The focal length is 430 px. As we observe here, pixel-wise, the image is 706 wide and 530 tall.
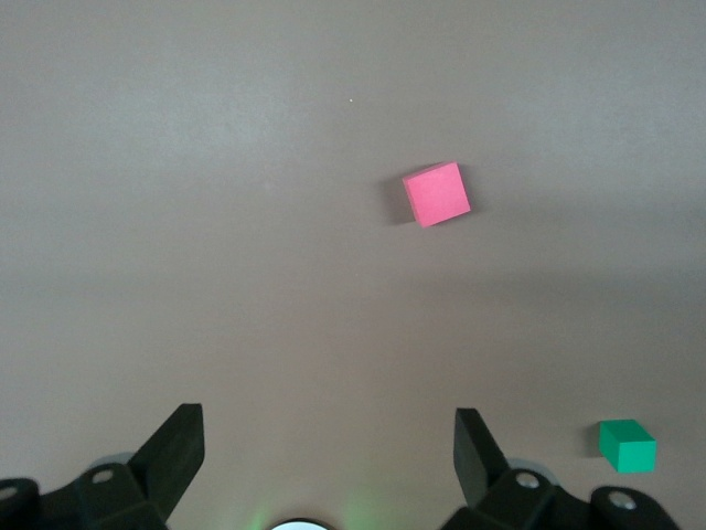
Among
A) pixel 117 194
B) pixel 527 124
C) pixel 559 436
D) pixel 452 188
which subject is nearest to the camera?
pixel 452 188

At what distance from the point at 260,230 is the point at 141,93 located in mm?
223

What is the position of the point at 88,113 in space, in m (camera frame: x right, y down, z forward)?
(-0.340, -0.199, 0.538)

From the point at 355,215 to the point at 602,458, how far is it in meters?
0.522

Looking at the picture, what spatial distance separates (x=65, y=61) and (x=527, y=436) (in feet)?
2.642

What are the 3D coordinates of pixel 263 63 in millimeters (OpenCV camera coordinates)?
(-114, -251, 518)

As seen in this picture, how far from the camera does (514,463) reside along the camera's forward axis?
0.647 m

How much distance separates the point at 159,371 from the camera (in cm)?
62.6

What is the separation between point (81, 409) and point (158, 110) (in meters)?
0.459

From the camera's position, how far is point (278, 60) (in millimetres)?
517

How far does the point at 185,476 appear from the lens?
0.442 feet

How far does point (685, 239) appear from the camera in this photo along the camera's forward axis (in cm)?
55.6

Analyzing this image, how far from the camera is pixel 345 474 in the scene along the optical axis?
0.660 m

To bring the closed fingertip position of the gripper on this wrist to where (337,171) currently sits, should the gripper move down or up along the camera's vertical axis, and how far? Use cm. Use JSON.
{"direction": "up", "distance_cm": 18.8}

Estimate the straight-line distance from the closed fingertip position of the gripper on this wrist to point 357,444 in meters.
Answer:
0.523

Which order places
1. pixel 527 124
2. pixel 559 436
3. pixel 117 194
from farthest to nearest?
pixel 559 436, pixel 117 194, pixel 527 124

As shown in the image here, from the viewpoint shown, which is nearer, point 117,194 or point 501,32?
point 501,32

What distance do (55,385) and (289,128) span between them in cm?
51.9

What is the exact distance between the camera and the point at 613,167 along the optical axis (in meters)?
0.537

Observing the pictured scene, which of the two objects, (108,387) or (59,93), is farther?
(108,387)

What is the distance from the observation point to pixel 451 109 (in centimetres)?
52.5

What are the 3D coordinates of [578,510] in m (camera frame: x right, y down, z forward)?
(0.053, 0.057, 0.100)

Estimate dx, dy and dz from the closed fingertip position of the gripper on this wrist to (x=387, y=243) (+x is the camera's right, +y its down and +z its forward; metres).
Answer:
(0.052, -0.097, 0.405)

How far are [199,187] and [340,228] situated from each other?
0.630 ft

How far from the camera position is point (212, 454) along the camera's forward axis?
658 millimetres

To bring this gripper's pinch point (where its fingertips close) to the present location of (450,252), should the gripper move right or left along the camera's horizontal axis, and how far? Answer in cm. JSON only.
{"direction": "right", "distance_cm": 13.6}

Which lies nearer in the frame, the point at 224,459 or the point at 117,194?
the point at 117,194
